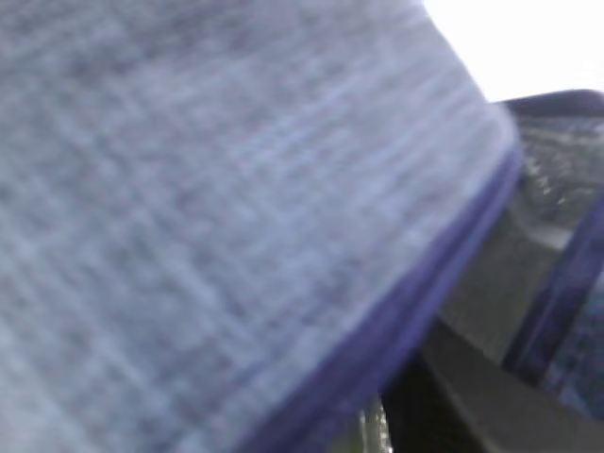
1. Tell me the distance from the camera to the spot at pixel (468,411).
approx. 0.064 metres
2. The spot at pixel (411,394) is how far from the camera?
approx. 0.087 metres
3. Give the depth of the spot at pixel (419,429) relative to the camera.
approx. 0.082 metres
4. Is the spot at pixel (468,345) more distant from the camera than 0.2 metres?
no
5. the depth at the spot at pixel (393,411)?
approx. 0.103 metres
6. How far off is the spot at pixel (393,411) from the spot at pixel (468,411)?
approx. 0.042 metres
